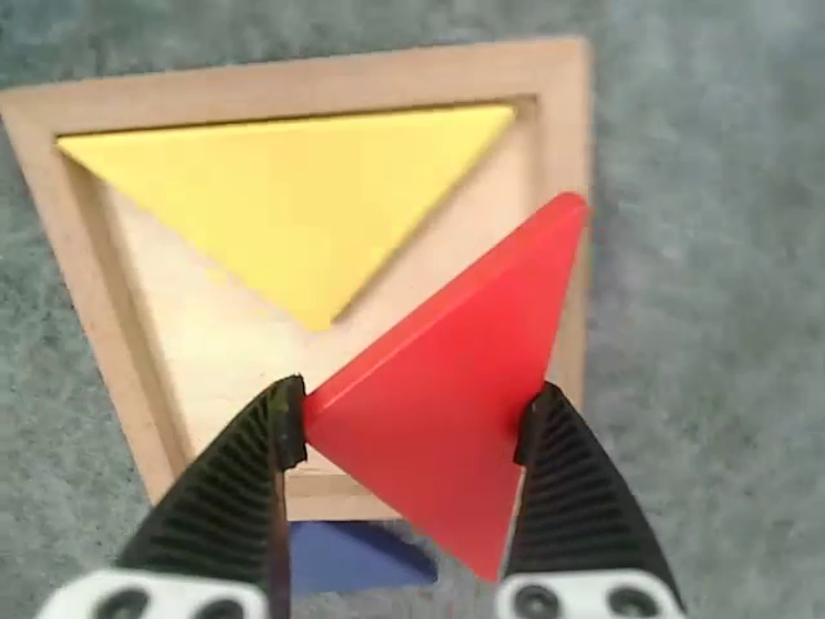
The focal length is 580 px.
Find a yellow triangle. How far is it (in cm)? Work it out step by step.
Pixel: (298, 194)
Edge pixels: (286, 120), (301, 322)
Size in pixels = √((301 - 286)² + (322 - 120)²) = 203 px
True size ≈ 4.9 cm
Distance from the camera = focal length × true size / size in pixels = 580 × 4.9 / 203 = 14.0 cm
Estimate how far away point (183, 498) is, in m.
0.089
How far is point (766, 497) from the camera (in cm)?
18.5
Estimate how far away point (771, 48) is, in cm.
12.8
